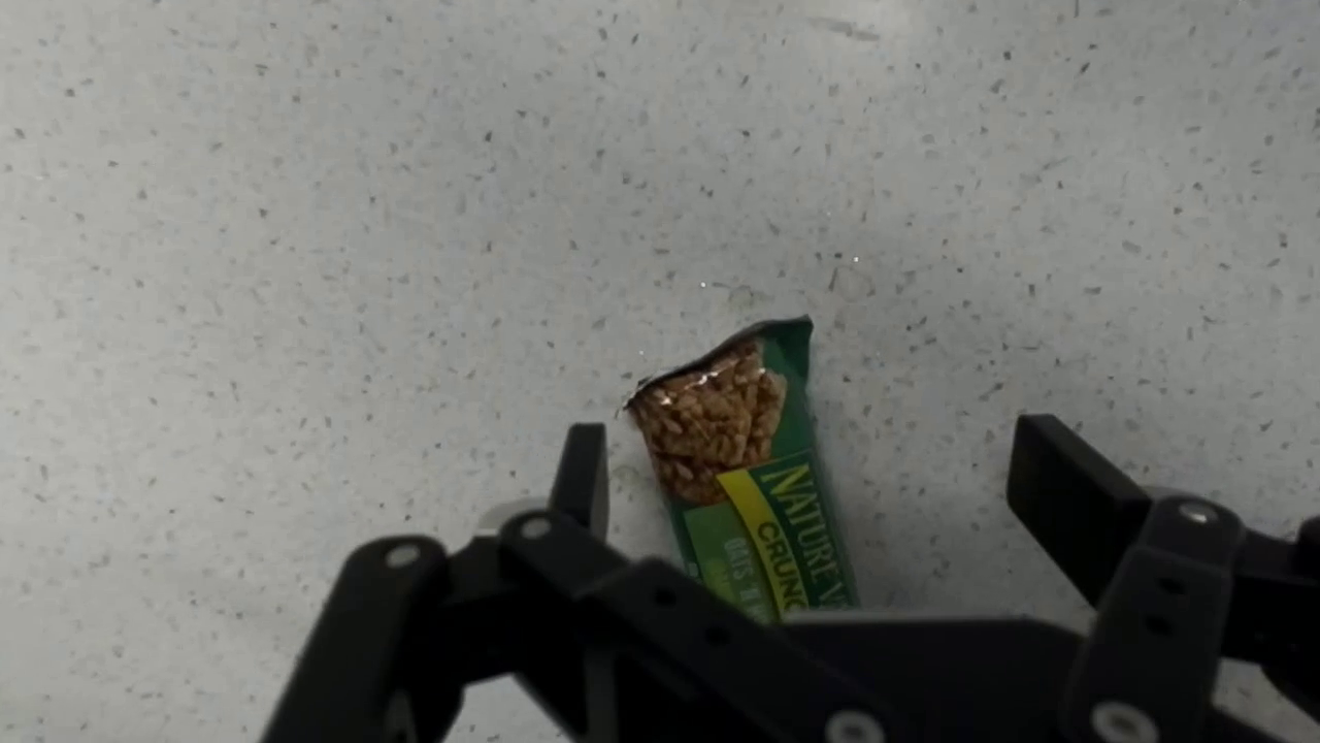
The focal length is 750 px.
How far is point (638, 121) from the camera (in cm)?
19.7
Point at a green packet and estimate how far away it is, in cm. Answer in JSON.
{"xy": [722, 416], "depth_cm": 18.7}
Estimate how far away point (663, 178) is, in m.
0.20
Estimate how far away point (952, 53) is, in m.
0.19
